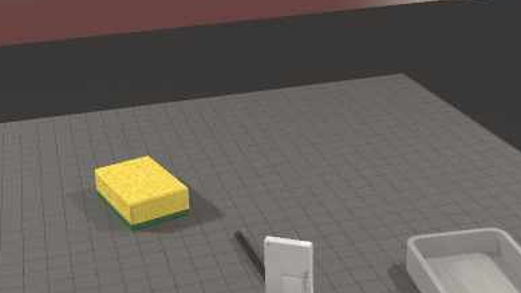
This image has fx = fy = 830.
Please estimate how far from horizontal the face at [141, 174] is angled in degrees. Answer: 0
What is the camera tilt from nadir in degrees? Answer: 67
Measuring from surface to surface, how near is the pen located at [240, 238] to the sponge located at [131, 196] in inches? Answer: 2.9
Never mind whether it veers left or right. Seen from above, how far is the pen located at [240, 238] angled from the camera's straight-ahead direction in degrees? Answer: 19
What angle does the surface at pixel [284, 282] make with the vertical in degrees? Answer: 0
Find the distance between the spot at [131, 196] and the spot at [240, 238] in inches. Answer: 5.0
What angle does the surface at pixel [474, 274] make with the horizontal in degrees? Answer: 0
